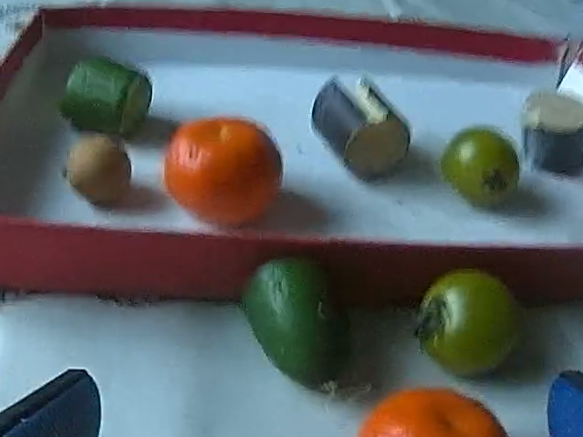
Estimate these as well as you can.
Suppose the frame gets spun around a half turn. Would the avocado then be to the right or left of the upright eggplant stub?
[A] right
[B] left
[A]
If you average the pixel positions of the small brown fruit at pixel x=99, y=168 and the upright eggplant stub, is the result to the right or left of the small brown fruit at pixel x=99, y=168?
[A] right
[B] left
[A]
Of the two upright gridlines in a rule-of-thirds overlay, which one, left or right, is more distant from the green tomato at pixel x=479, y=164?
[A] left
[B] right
[A]
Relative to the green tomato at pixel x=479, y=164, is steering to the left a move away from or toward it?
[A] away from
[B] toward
[A]
